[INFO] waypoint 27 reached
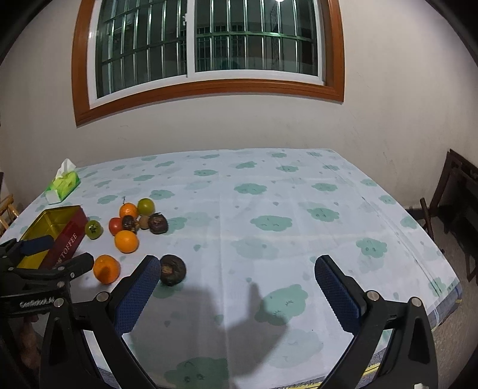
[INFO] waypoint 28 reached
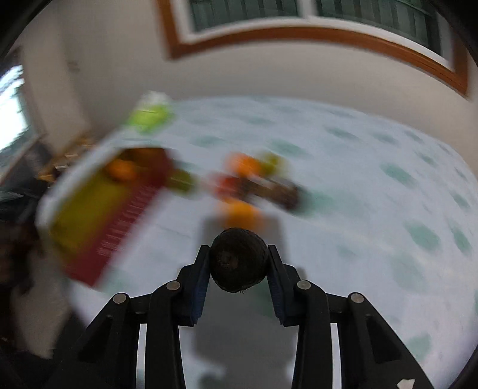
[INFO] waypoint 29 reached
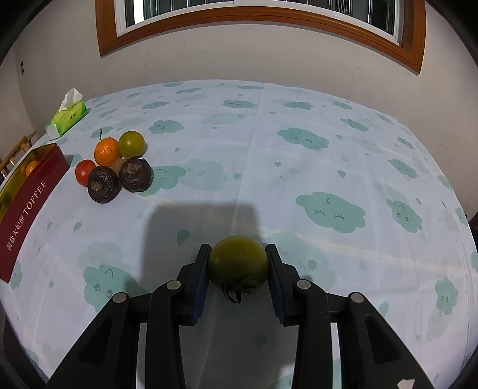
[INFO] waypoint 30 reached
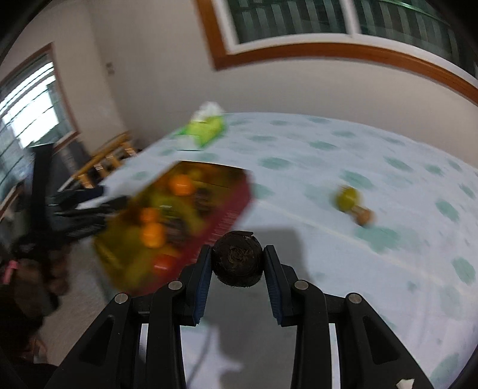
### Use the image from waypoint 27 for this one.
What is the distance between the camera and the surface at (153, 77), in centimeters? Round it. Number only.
82

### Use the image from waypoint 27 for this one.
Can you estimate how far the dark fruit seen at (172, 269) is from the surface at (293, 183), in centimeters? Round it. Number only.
34

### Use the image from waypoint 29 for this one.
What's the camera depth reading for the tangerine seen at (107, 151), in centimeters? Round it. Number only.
18

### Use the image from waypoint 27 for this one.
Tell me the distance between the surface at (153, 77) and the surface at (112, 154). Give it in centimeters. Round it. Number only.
51

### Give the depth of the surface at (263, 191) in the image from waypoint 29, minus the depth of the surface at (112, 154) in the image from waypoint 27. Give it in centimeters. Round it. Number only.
-68

